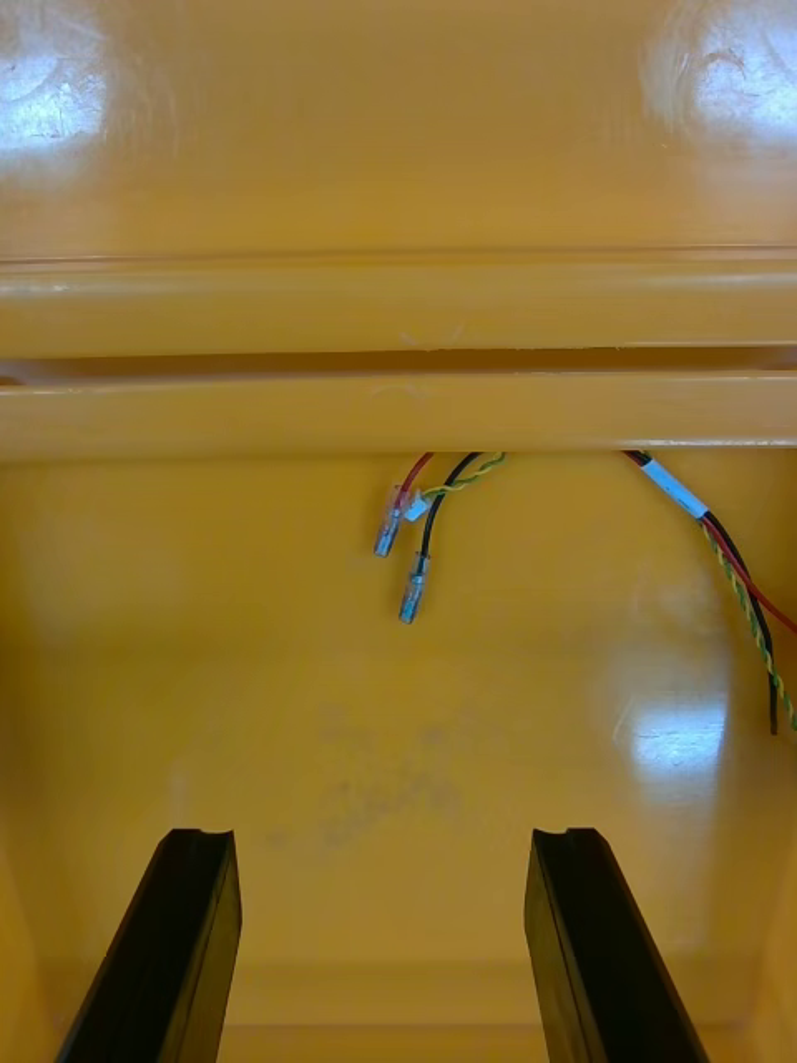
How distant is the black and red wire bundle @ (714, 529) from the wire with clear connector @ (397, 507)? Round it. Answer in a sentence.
As the crow flies, the wire with clear connector @ (397, 507) to the black and red wire bundle @ (714, 529) is 10 cm.
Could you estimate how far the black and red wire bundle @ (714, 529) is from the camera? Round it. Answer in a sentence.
The black and red wire bundle @ (714, 529) is at a depth of 20 cm.
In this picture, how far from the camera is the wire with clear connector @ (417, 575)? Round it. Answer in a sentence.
The camera sees the wire with clear connector @ (417, 575) at a depth of 21 cm.
